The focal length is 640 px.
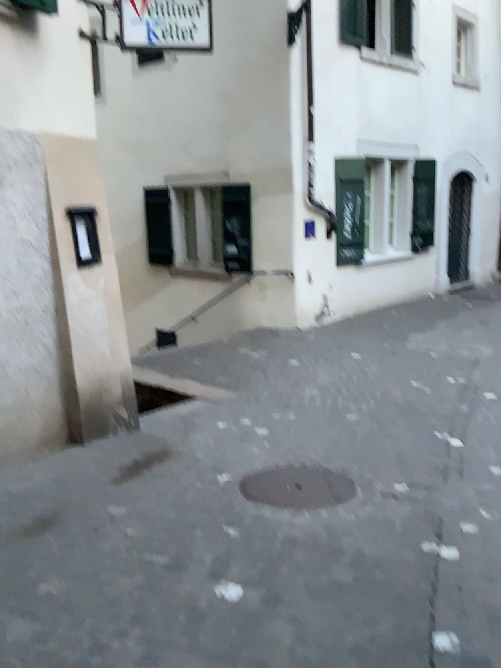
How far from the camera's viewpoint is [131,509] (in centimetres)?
349

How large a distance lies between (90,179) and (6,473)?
2275 mm

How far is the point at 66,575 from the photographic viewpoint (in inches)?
108

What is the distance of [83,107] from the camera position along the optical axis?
486 centimetres

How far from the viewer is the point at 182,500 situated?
366 centimetres

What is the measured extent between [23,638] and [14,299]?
2.29 m

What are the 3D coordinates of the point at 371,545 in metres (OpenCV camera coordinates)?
(0.59, 1.03, 3.16)

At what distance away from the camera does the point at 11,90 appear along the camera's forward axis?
3920 millimetres

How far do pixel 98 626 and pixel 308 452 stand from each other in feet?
8.12

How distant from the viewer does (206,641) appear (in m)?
2.29

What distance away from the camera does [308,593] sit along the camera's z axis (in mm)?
2671

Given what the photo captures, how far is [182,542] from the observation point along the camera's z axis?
3.12 meters

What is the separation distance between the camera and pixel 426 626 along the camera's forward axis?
2.47m

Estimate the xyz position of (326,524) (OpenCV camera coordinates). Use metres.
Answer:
(0.40, 1.00, 3.39)

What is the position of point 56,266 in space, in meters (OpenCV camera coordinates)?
(-1.36, -0.47, 4.46)

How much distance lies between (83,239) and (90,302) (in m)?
0.48

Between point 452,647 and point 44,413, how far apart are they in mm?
3032

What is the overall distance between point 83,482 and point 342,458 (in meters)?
1.75
